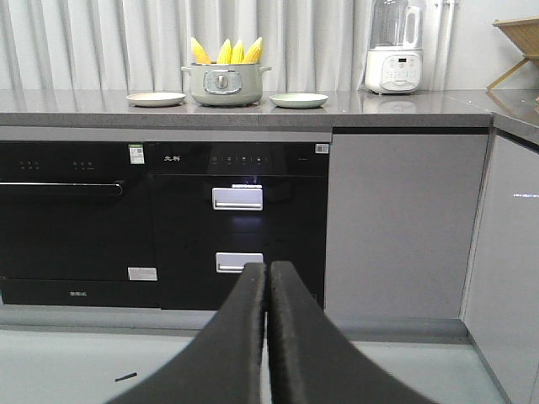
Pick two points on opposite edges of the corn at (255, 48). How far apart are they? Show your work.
True size ≈ 9.0 cm
Edge pixels: (249, 62), (261, 38)
Size in pixels = √((261 − 249)² + (62 − 38)²) = 27 px
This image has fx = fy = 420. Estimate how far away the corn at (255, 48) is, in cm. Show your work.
Depth = focal length × true size / size in pixels = 420 × 9.0 / 27 = 140.0 cm
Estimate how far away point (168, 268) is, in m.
1.464
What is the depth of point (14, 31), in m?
1.844
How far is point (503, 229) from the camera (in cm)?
116.5
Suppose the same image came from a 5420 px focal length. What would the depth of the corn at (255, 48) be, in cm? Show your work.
Depth = focal length × true size / size in pixels = 5420 × 9.0 / 27 = 1806.7 cm
